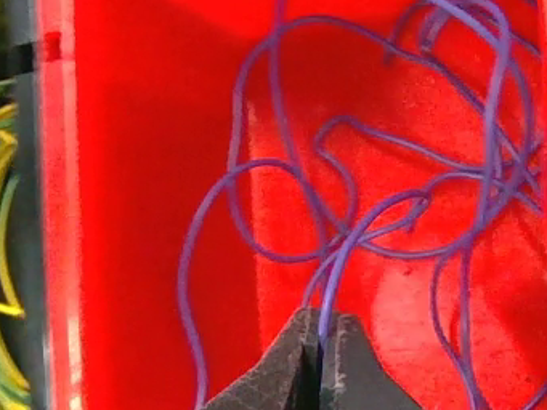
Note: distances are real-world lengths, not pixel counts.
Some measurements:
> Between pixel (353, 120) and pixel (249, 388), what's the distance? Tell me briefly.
Best guess: 12.6 cm.
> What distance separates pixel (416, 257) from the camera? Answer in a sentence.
The depth is 19.9 cm.
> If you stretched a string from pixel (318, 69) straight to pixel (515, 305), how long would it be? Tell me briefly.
~9.4 cm
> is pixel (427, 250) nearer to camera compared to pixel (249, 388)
no
